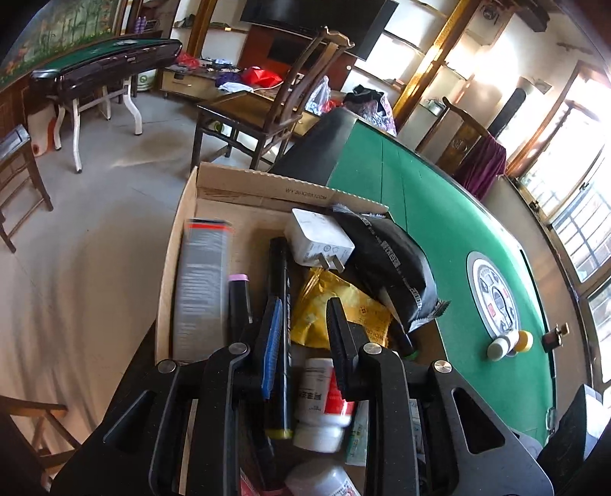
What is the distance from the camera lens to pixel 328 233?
188 millimetres

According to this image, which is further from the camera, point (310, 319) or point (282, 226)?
point (282, 226)

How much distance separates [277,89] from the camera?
1702 mm

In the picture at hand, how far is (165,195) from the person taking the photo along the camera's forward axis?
113.2 cm

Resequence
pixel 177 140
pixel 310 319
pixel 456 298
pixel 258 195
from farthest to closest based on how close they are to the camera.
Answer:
pixel 177 140
pixel 456 298
pixel 258 195
pixel 310 319

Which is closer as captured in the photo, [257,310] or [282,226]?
[257,310]

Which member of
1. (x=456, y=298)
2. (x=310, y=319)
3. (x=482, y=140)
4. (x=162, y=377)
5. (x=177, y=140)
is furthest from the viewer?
(x=177, y=140)

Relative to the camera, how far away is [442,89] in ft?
4.839

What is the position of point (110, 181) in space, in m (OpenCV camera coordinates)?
(-1.153, -0.412, 1.026)

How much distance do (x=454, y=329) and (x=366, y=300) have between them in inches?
7.15

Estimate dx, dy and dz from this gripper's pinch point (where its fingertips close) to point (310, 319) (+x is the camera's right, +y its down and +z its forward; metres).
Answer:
(0.006, 0.011, 0.020)

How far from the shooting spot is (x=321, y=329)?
147mm

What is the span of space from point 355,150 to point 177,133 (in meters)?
1.655

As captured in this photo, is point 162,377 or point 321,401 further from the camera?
point 321,401

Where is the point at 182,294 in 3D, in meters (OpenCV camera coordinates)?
(-0.068, 0.025, 0.121)

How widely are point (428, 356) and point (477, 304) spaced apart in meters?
0.209

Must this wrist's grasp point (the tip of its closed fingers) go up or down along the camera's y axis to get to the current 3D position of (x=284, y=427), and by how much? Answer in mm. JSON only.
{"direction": "down", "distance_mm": 62}

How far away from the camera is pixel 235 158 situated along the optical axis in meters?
1.488

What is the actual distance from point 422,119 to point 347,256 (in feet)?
7.340

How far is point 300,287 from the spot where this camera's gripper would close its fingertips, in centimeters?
4.1

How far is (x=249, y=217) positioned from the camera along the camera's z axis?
0.661ft

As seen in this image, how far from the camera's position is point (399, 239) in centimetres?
18.4

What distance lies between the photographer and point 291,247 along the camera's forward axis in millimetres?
183

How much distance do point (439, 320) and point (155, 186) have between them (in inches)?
56.18

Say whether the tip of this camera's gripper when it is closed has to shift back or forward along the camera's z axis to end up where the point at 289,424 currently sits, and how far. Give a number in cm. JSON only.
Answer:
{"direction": "back", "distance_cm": 2.6}

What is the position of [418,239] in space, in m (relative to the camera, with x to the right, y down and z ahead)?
(0.176, -0.016, 0.327)

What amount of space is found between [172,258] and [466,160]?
4.970ft
